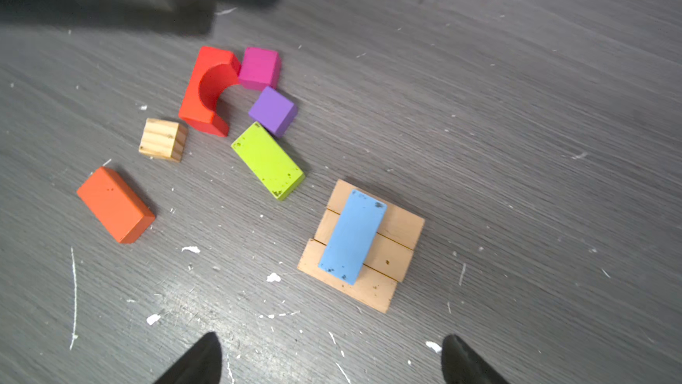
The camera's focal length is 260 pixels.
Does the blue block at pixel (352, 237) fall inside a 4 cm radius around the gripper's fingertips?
no
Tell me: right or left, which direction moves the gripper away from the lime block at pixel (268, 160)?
right
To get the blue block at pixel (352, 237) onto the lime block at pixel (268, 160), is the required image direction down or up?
up
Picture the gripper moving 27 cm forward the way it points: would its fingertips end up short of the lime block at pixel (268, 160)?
no
